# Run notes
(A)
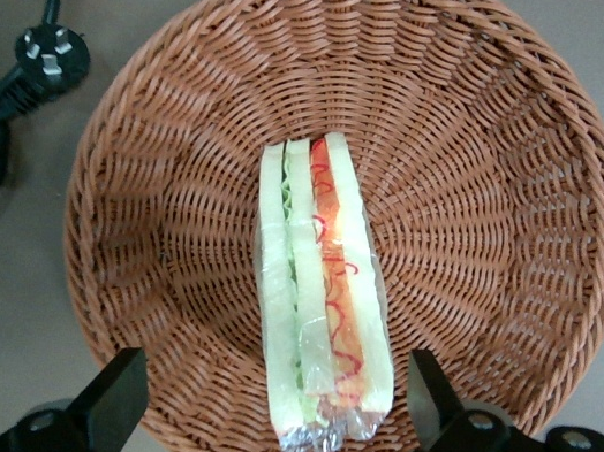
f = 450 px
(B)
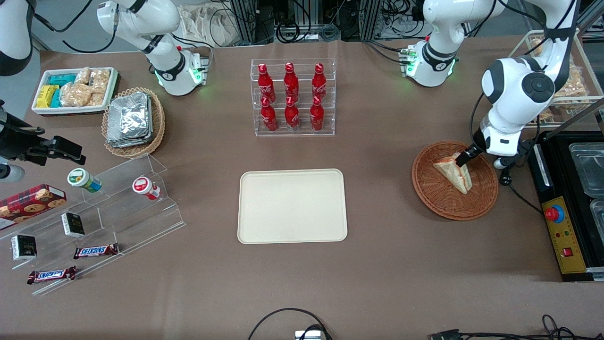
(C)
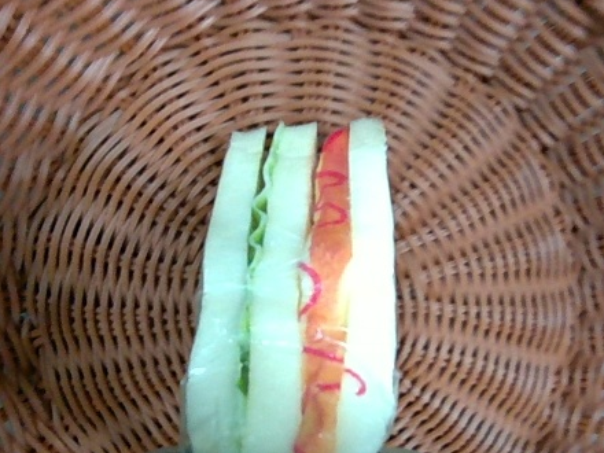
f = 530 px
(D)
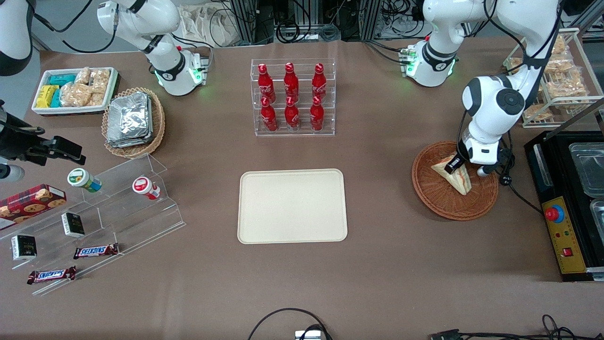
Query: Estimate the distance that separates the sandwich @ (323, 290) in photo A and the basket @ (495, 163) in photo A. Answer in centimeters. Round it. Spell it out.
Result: fifteen centimetres
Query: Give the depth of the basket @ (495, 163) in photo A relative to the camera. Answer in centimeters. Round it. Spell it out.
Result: twenty-seven centimetres
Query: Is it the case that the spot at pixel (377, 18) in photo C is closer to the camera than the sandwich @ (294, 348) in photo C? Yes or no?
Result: no
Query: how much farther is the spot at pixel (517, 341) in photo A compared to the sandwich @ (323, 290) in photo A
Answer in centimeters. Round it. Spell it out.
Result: seven centimetres
